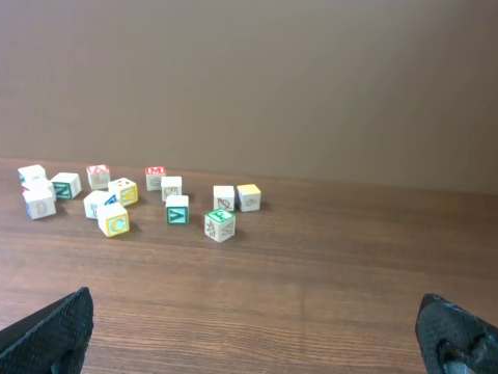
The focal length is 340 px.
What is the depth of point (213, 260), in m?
0.404
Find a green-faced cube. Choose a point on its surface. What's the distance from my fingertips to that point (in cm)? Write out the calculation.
Where the fingertips would meet: pixel (254, 310), depth ~ 9.5 cm
Green-faced cube: pixel (176, 201), depth ~ 47.0 cm
Ahead = object depth - fingertip depth = 47.0 - 9.5 = 37.5 cm
Right of the fingertips ~ -10.8 cm
Down from the fingertips ~ -1.5 cm
Total distance = sqrt(ahead**2 + right**2 + down**2) = sqrt(37.5**2 + (-10.8)**2 + (-1.5)**2) = 39.1 cm
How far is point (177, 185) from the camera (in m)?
0.515
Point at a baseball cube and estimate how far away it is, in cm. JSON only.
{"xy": [156, 171], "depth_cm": 55.4}
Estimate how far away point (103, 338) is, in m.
0.296
